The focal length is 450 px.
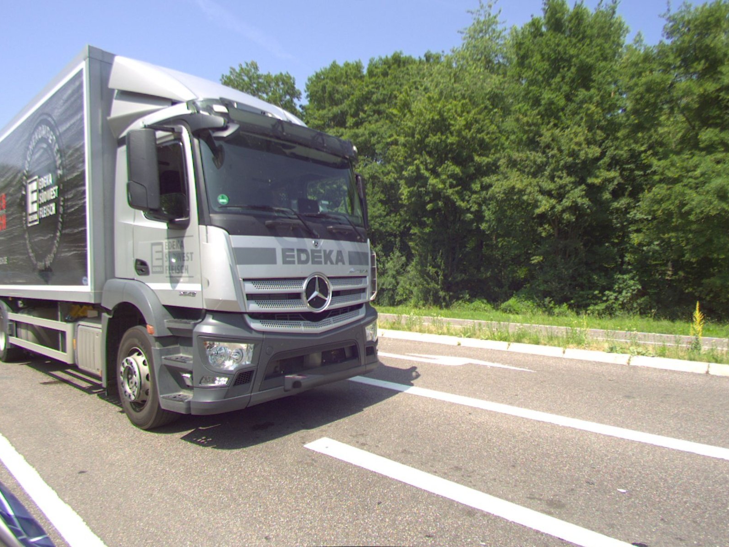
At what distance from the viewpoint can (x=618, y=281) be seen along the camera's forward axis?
22.4m

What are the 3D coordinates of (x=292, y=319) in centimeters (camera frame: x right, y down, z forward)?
(-72, 44, 452)

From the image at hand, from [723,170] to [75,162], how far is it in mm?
20692

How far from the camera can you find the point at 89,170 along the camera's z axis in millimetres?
4911

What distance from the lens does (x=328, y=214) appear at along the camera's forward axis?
16.0 feet

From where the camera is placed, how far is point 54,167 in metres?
5.61

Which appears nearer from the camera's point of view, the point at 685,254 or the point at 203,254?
the point at 203,254

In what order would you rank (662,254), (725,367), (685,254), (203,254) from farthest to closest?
(662,254), (685,254), (725,367), (203,254)

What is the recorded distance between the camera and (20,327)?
23.7ft

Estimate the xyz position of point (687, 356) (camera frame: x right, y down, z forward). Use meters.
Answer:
(4.96, 1.24, 7.00)

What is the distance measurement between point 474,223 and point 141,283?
22.5 meters

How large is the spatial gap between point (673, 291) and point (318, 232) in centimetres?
2297

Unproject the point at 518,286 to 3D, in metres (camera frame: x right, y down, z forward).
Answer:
(10.13, 0.81, 29.97)

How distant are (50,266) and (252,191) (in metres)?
2.73

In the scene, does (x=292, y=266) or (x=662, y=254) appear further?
(x=662, y=254)

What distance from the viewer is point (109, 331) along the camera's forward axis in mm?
5044

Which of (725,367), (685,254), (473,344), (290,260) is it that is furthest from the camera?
(685,254)

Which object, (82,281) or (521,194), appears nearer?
(82,281)

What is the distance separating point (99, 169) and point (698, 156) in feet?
69.7

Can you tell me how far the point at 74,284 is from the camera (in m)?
5.21

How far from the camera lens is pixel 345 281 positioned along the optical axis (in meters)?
4.95

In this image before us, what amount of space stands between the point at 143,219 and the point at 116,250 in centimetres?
63

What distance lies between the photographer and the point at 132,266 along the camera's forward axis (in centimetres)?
447
